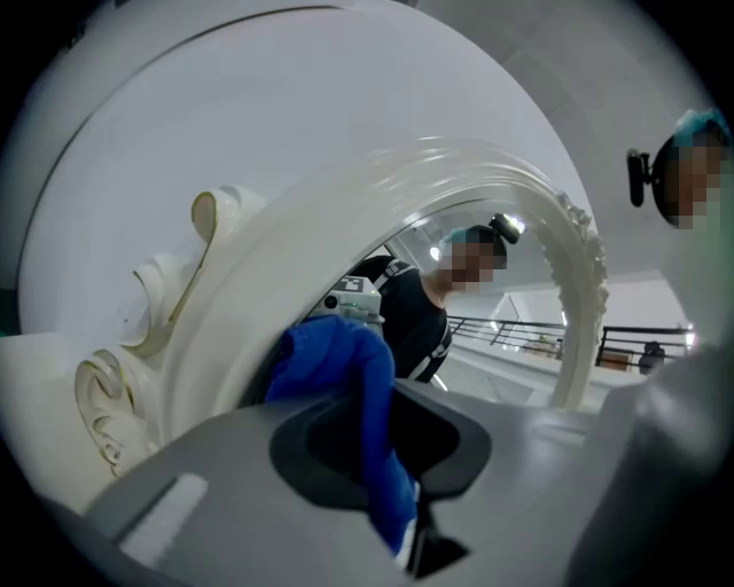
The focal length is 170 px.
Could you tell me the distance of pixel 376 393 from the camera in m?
0.09

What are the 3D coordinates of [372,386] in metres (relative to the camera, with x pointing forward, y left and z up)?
(0.089, -0.002, -0.052)

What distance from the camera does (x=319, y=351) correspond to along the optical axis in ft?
0.32

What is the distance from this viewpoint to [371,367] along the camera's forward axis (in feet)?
0.30

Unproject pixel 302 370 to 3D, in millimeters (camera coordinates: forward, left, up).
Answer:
(93, 39, -45)

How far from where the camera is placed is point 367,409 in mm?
85

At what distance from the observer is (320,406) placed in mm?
66

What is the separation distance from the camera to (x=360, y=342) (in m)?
0.10

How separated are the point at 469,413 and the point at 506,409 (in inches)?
0.58

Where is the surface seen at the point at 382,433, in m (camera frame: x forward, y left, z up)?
(0.082, -0.008, -0.080)

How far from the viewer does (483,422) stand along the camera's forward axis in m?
0.05

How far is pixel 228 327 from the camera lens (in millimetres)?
74

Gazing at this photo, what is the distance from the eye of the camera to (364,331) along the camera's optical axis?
99 millimetres
